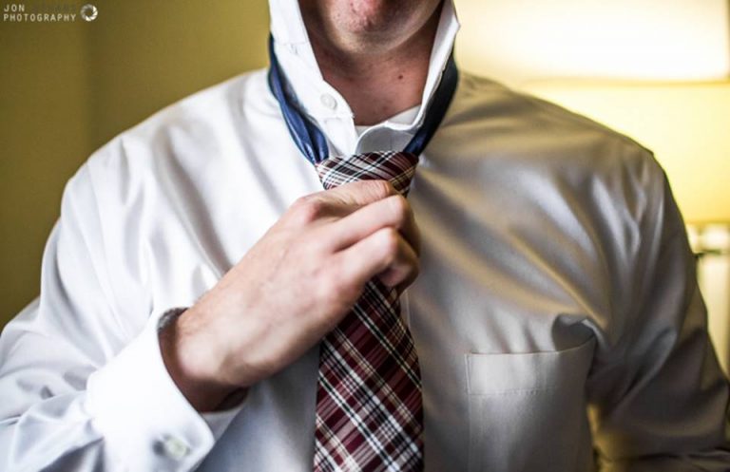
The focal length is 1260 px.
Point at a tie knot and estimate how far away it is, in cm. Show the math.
Position in the image: (370, 169)
Opposite edges: (316, 171), (414, 167)
Size in pixels = sqrt((414 - 316)**2 + (171 - 167)**2) = 98 px
Physical size ~ 5.2 cm
Distance = focal length * physical size / size in pixels = 1260 * 5.2 / 98 = 66.9 cm
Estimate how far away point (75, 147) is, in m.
0.94
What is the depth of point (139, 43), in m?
0.96
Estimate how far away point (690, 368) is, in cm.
79.6
